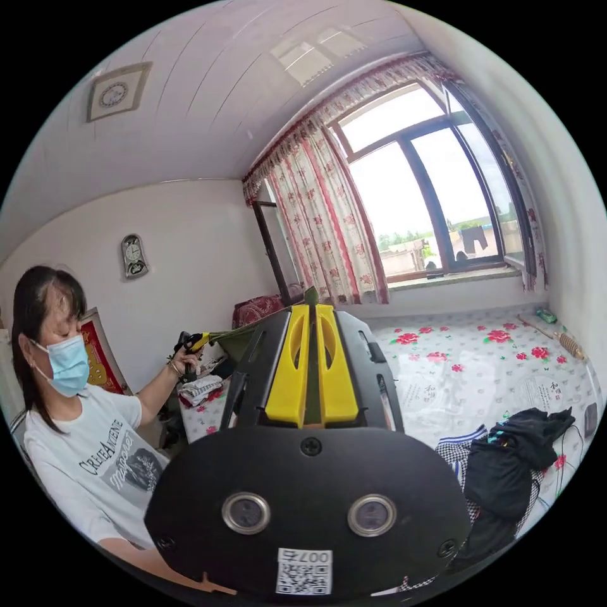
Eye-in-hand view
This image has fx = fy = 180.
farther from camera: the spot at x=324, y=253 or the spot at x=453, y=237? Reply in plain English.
Out of the spot at x=324, y=253 and the spot at x=453, y=237, the one further from the camera is the spot at x=324, y=253.
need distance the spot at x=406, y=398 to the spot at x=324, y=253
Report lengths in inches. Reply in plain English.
A string stretched from the spot at x=406, y=398 to the spot at x=324, y=253 would measure 55.8 in.
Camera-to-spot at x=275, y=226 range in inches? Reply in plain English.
The z-distance from the camera to the spot at x=275, y=226 is 74.9 in.
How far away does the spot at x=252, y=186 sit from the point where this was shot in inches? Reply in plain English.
The estimated depth of the spot at x=252, y=186 from the camera is 75.7 in.
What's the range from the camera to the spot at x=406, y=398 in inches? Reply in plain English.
From where the picture was taken, the spot at x=406, y=398 is about 26.7 in away.
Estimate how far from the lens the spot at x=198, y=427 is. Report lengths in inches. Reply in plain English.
Relative to the camera, the spot at x=198, y=427 sits at a depth of 32.9 in.
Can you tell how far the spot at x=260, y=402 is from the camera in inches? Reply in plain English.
From where the picture was taken, the spot at x=260, y=402 is about 2.5 in away.
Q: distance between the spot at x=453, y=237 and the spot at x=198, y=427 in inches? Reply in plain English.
Between the spot at x=453, y=237 and the spot at x=198, y=427, the distance is 90.8 in.
